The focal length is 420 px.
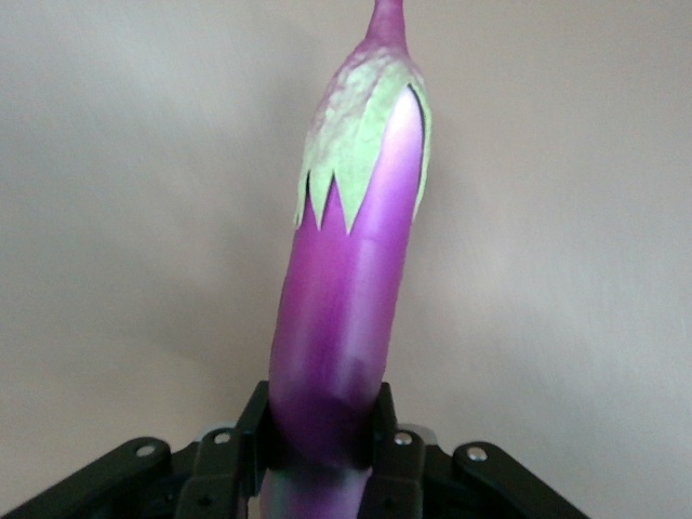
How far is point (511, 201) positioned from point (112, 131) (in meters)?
0.188

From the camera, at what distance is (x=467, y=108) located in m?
0.194

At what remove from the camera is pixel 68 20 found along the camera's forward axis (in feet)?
0.606

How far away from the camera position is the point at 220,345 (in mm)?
202

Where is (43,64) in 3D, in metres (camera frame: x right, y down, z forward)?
(-0.137, -0.089, 0.186)

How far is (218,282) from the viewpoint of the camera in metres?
0.199

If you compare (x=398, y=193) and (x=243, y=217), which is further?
(x=243, y=217)

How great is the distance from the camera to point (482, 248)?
201 millimetres

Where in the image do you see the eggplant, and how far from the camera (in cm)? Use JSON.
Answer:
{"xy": [346, 280], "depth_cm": 11.6}

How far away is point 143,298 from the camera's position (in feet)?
0.650

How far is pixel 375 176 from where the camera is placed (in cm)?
11.2

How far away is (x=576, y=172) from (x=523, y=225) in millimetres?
35

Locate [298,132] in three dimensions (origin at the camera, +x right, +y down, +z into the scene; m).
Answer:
(-0.023, -0.061, 0.193)

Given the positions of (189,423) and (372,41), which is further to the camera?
(189,423)

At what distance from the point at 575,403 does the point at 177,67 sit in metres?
0.251

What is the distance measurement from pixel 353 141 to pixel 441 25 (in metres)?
0.119

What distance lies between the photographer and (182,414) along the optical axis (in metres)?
0.205

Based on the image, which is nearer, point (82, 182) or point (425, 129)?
point (425, 129)
